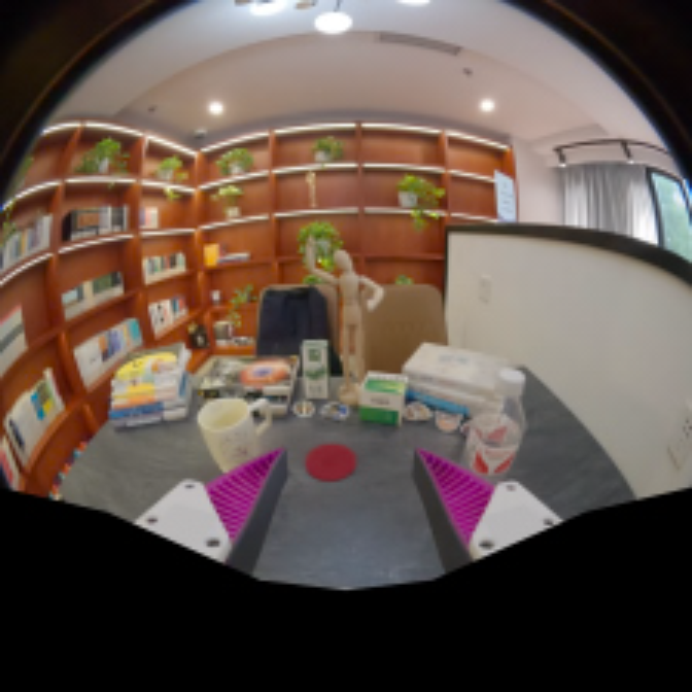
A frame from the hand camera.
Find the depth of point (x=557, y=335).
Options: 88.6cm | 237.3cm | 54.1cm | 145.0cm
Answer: 54.1cm
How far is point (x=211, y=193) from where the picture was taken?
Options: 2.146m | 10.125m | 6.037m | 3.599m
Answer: 2.146m
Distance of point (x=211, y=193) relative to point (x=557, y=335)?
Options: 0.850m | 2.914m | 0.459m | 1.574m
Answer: 2.914m
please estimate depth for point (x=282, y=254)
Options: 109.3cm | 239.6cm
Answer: 239.6cm
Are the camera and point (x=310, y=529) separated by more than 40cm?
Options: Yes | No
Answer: No
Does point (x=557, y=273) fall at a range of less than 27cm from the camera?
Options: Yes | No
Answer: No
